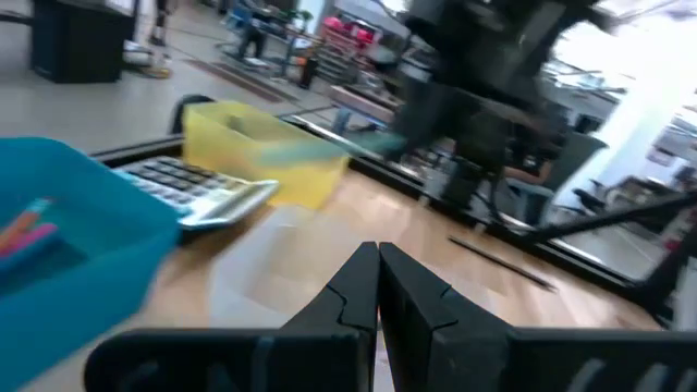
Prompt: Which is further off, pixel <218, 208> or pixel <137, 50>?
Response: pixel <137, 50>

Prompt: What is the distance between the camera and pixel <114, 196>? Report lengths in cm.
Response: about 23.3 centimeters

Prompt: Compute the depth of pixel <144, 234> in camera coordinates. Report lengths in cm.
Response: about 23.0 centimeters

